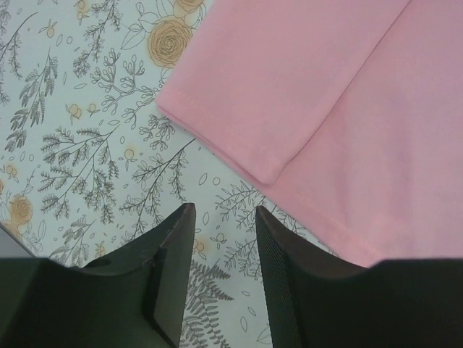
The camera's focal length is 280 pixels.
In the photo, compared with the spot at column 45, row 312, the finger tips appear higher.
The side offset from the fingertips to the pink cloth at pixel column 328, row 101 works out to 7.2 cm right.
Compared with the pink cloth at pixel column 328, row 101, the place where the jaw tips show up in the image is lower.
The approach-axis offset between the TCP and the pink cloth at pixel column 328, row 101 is 8.4 cm.
